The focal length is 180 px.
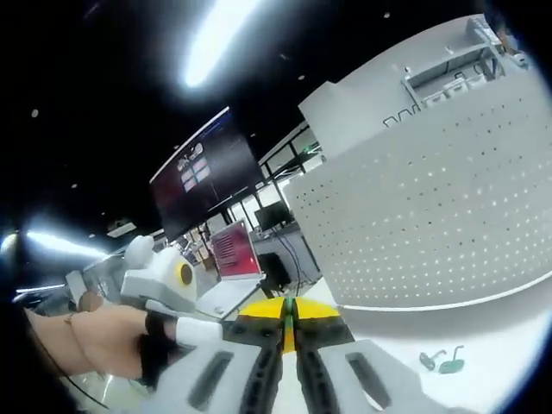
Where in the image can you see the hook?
(290,321)

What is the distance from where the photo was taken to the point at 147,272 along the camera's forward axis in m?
0.121

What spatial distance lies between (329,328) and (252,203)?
19.413ft

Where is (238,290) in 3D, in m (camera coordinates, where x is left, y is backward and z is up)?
(0.195, -0.667, -0.314)

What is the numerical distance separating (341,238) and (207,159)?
1.872ft

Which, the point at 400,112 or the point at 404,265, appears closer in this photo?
the point at 404,265

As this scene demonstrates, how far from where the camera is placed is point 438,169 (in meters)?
0.199

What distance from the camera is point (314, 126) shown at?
2846mm

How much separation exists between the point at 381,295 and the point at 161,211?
96.2cm

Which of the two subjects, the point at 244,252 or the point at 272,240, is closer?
the point at 244,252

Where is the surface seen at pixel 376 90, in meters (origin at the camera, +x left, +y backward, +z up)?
(-1.336, -2.044, 1.823)

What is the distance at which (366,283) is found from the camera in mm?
369

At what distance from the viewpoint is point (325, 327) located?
0.069 m

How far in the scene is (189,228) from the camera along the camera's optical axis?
734 millimetres

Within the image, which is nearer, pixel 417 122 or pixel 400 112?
pixel 417 122

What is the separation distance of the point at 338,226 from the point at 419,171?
20.3cm

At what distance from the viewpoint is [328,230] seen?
0.399 metres

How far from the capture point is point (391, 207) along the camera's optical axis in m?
0.280
